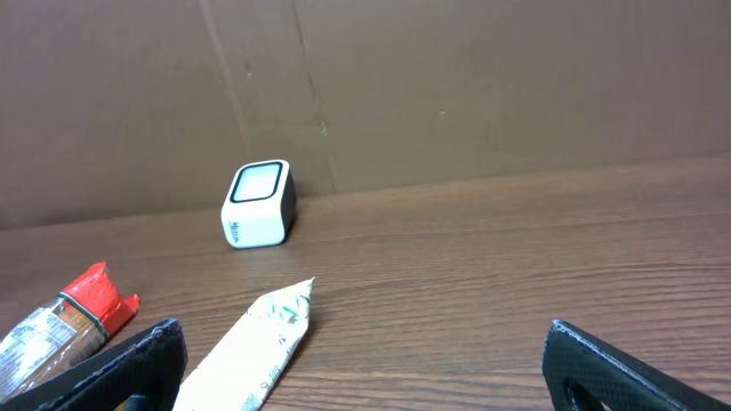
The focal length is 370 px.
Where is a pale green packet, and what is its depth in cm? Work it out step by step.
Position in the image: (230, 383)
Edges: (229, 331), (279, 375)
Size in pixels = √((279 − 229)² + (375 − 331)²) = 67 px
Real size ≈ 5.5 cm
Depth = focal length × real size ÷ size in pixels = 370 × 5.5 ÷ 67 = 30.4 cm
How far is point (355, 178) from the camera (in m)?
0.641
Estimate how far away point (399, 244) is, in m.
0.471
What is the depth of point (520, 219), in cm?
47.1
